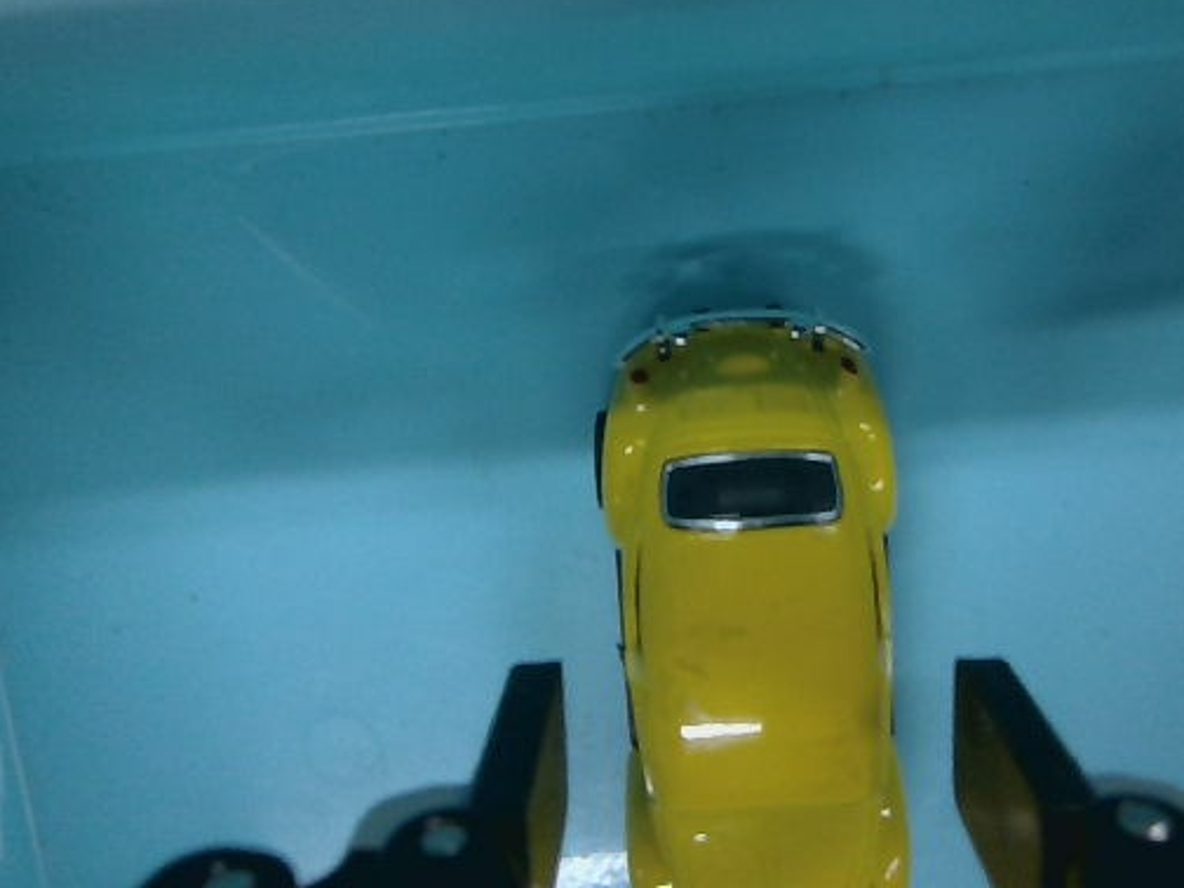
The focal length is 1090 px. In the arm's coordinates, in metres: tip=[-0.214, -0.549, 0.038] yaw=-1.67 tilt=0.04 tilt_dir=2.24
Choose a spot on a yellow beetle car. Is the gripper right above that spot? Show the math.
Yellow beetle car: pixel (743, 440)
Spot straight below the gripper: (759, 725)
Offset right in the image ≈ -0.002 m
Offset up in the image ≈ 0.042 m
Image right, in the arm's axes = (cos(yaw), sin(yaw)) = (cos(-1.67), sin(-1.67)) = (-0.099, -0.995)
Image up, in the arm's axes = (-sin(yaw), cos(yaw)) = (0.995, -0.099)
Move = offset right · image right + offset up · image up = -0.002 · (-0.099, -0.995) + 0.042 · (0.995, -0.099) = (0.042, -0.002) m
New position = tip + move = (-0.214, -0.549) + (0.042, -0.002) = (-0.172, -0.551) m
Length of the move = √(0.042² + (-0.002)²) = 0.042 m
Lined up (within 0.02 m)? 0.042 ≥ 0.02, so no
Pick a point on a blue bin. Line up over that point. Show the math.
Blue bin: pixel (304, 219)
Spot straight below the gripper: (759, 725)
Offset right in the image ≈ -0.075 m
Offset up in the image ≈ 0.074 m
Image right, in the arm's axes = (cos(yaw), sin(yaw)) = (cos(-1.67), sin(-1.67)) = (-0.099, -0.995)
Image up, in the arm's axes = (-sin(yaw), cos(yaw)) = (0.995, -0.099)
Move = offset right · image right + offset up · image up = -0.075 · (-0.099, -0.995) + 0.074 · (0.995, -0.099) = (0.081, 0.067) m
New position = tip + move = (-0.214, -0.549) + (0.081, 0.067) = (-0.133, -0.482) m
Length of the move = √(0.081² + 0.067²) = 0.105 m
Lined up to begin with (within 0.02 m)? 0.105 ≥ 0.02, so no
